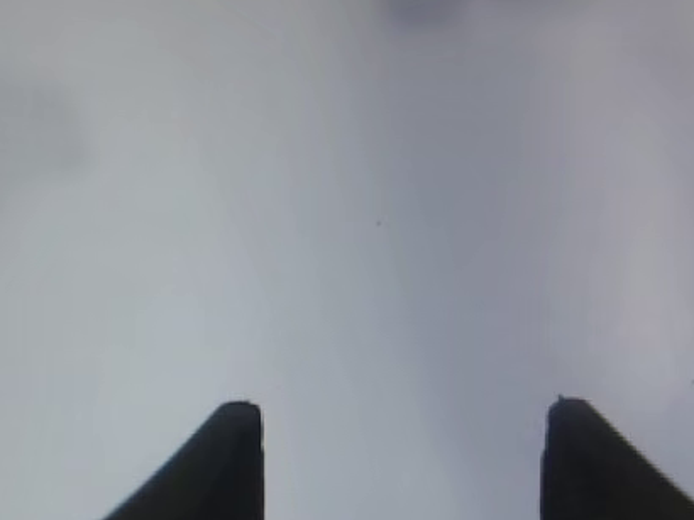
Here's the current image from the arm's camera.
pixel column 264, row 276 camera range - 29.6 centimetres
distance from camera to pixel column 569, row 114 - 29.3 centimetres
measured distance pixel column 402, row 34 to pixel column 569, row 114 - 6.6 centimetres
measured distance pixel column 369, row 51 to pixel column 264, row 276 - 8.7 centimetres
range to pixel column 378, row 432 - 30.7 centimetres
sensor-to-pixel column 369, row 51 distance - 28.5 centimetres
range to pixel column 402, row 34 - 28.5 centimetres
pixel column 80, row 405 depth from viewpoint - 29.9 centimetres
